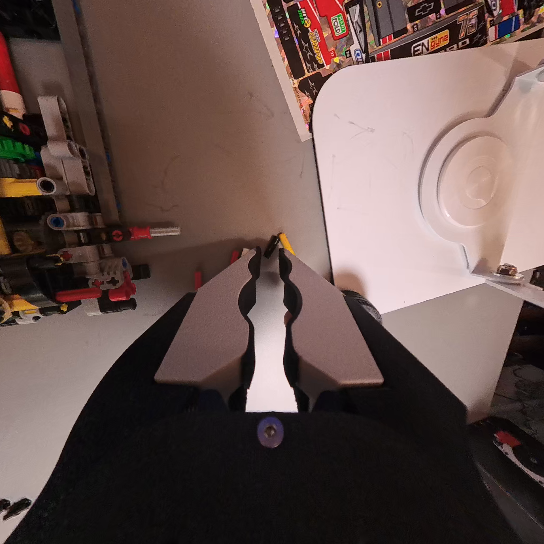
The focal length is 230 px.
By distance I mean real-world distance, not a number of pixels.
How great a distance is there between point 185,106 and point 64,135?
0.202 ft

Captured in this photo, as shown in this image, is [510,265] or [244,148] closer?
[244,148]

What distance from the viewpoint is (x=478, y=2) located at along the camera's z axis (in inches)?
5.69

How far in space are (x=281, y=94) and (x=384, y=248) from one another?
0.123 meters

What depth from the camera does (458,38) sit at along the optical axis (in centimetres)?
14.7

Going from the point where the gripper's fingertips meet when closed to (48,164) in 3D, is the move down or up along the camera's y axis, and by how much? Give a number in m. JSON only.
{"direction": "up", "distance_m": 0.036}

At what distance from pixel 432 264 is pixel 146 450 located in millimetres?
208

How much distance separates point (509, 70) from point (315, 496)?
0.260 meters

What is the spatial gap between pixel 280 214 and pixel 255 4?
111 millimetres

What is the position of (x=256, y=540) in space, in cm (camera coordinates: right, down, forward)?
(-0.3, 4.3, 3.7)

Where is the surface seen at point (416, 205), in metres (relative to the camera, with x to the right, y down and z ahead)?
(0.106, -0.049, 0.167)

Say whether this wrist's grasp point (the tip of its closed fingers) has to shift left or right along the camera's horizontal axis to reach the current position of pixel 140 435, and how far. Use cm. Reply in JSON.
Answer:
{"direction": "left", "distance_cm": 2.9}

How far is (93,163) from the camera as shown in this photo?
0.118m

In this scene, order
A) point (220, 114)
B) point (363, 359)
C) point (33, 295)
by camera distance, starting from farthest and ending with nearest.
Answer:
point (220, 114), point (33, 295), point (363, 359)

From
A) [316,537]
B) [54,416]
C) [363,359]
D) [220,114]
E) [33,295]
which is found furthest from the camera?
[54,416]

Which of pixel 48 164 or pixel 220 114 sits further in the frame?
pixel 220 114

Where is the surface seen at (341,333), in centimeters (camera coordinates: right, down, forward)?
(2.4, 2.1, 7.8)

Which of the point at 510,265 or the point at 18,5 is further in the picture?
the point at 510,265

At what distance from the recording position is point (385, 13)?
0.447 ft

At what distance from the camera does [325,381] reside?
6.5 cm

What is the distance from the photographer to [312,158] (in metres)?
0.149

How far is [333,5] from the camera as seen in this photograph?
0.131m

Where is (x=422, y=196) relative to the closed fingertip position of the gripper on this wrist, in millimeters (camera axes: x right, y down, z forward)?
(107, -39, 9)

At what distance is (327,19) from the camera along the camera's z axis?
0.132 m

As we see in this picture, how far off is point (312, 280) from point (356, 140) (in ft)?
0.346

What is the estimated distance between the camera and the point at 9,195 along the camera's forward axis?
10.2 centimetres

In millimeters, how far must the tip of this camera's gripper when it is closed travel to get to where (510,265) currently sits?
178
